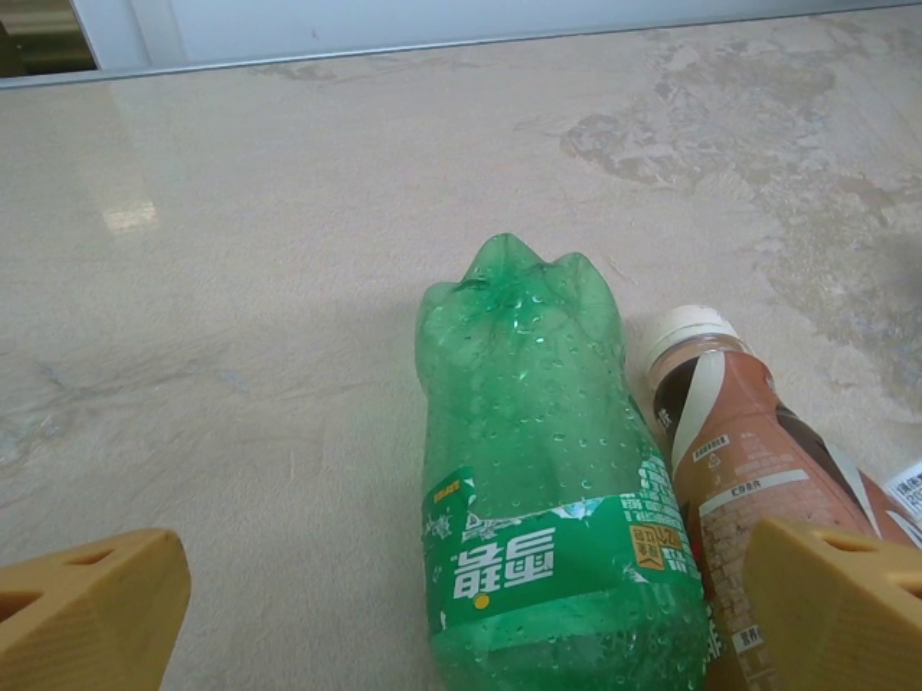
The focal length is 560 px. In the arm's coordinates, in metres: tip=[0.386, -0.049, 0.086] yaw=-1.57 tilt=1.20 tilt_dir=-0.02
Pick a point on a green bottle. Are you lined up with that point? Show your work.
Green bottle: pixel (565, 583)
Where the gripper would land if lowered straight down: (453, 598)
Error right in the image: about 0.021 m
Error up in the image: about 0.000 m
Image right, in the arm's axes = (cos(yaw), sin(yaw)) = (cos(-1.57), sin(-1.57)) = (0.001, -1.000)
Image up, in the arm's axes = (-sin(yaw), cos(yaw)) = (1.000, 0.001)
Move = error right * image right + error up * image up = 0.021 * (0.001, -1.000) + 0.000 * (1.000, 0.001) = (0.000, -0.021) m
Target = tip + move = (0.386, -0.049) + (0.000, -0.021) = (0.386, -0.070) m
Distance to move = sqrt(0.000^2 + (-0.021)^2) = 0.021 m
Lined up (within 0.02 m)? 0.021 >= 0.02, so no
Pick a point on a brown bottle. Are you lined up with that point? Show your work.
Brown bottle: pixel (751, 464)
Where the gripper would land if lowered straight down: (453, 598)
Error right in the image: about 0.072 m
Error up in the image: about 0.032 m
Image right, in the arm's axes = (cos(yaw), sin(yaw)) = (cos(-1.57), sin(-1.57)) = (0.001, -1.000)
Image up, in the arm's axes = (-sin(yaw), cos(yaw)) = (1.000, 0.001)
Move = error right * image right + error up * image up = 0.072 * (0.001, -1.000) + 0.032 * (1.000, 0.001) = (0.032, -0.072) m
Target = tip + move = (0.386, -0.049) + (0.032, -0.072) = (0.418, -0.121) m
Distance to move = sqrt(0.032^2 + (-0.072)^2) = 0.079 m
Lined up (within 0.02 m)? 0.079 >= 0.02, so no
